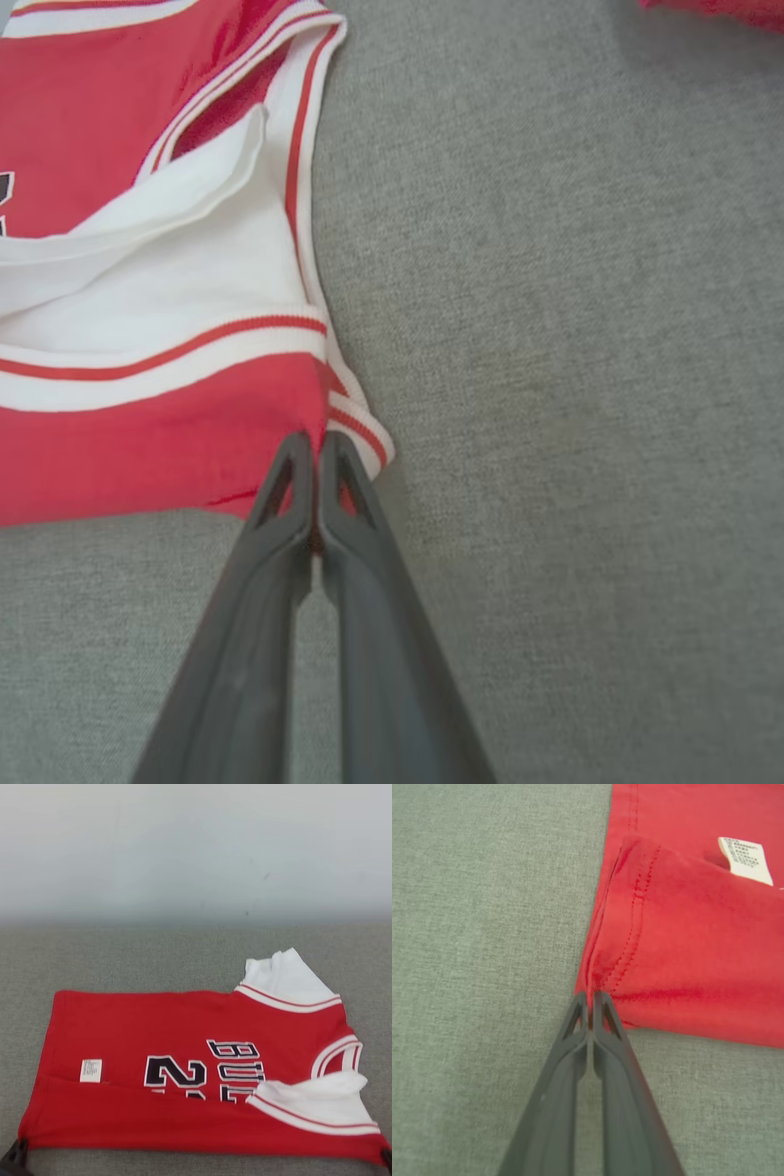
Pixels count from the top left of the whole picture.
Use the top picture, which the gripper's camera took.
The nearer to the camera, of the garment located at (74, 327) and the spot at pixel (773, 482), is the spot at pixel (773, 482).
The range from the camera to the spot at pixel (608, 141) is 13.6cm.
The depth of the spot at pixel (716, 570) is 10.7cm.
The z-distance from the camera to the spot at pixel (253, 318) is 12.4cm.
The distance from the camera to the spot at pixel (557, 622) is 11.1cm.
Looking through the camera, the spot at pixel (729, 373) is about 11.5cm away.
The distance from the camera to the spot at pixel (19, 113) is 20.2cm.
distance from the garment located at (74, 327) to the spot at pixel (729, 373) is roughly 16.1cm
